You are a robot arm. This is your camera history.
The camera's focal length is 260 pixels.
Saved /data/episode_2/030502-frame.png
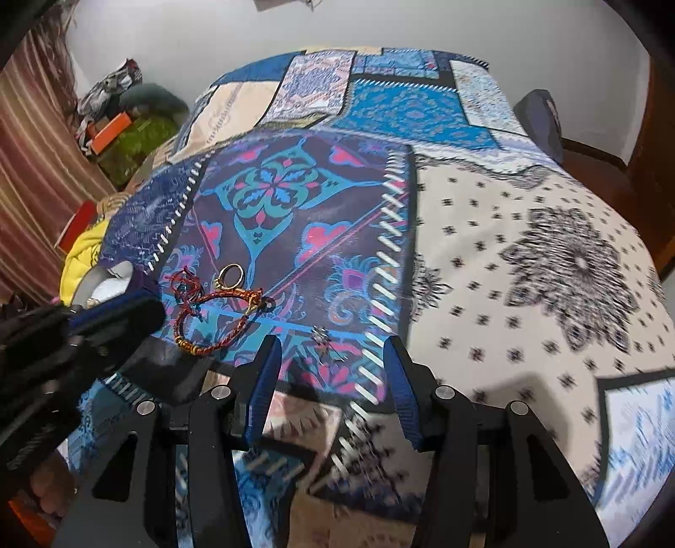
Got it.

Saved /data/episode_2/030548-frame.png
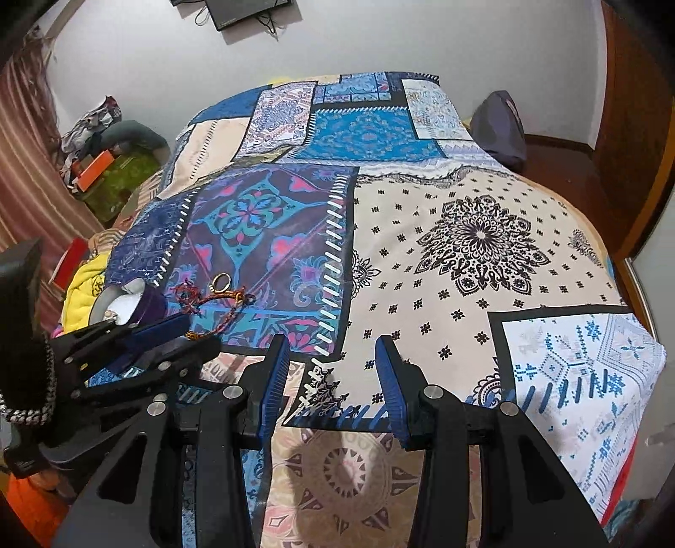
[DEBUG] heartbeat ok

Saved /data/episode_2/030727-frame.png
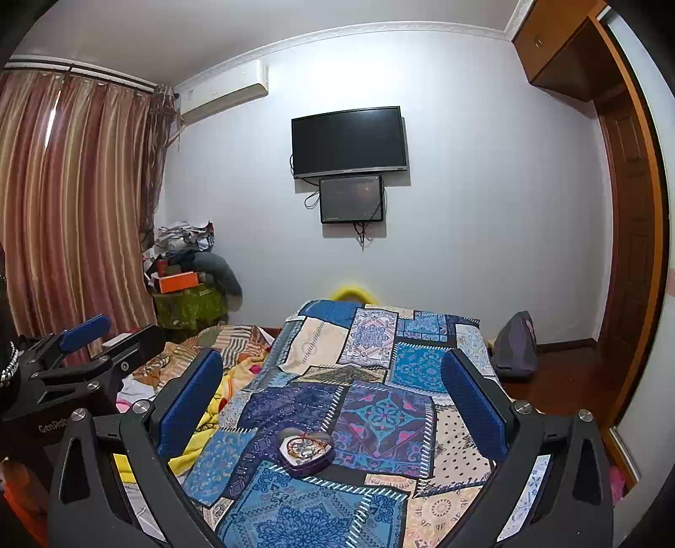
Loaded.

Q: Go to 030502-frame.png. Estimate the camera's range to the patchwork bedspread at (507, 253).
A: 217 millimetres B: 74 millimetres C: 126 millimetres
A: C: 126 millimetres
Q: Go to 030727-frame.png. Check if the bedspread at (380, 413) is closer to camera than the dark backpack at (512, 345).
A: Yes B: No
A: A: Yes
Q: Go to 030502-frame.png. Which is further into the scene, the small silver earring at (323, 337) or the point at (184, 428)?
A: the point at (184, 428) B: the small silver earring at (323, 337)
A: B: the small silver earring at (323, 337)
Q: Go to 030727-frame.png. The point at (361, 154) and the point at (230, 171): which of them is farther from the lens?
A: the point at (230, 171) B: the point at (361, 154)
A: A: the point at (230, 171)
